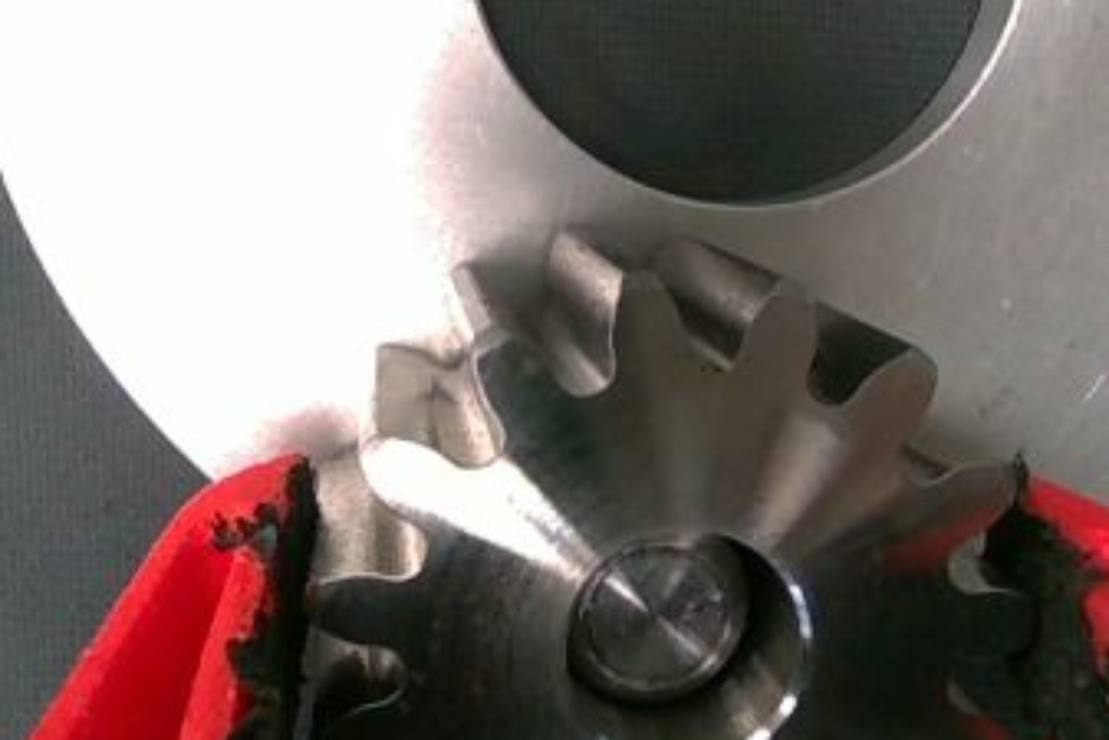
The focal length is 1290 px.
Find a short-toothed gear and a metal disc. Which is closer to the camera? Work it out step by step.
Short-toothed gear: pixel (672, 603), depth ≈ 8.5 cm
Metal disc: pixel (258, 110), depth ≈ 11.2 cm
Comparison: 8.5 < 11.2
Answer: short-toothed gear
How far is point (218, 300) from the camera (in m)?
0.11
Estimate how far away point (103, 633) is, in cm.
7.6
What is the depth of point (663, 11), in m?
0.12
